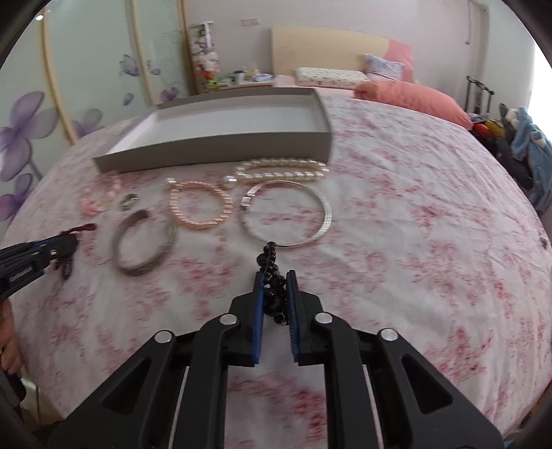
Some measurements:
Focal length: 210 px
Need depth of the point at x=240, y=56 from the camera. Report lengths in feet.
5.4 feet

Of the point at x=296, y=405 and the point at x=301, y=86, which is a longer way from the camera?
the point at x=301, y=86

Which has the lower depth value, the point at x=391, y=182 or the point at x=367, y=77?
the point at x=391, y=182

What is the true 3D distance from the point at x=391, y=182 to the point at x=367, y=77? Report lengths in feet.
6.4 feet

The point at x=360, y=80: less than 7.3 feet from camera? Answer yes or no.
yes

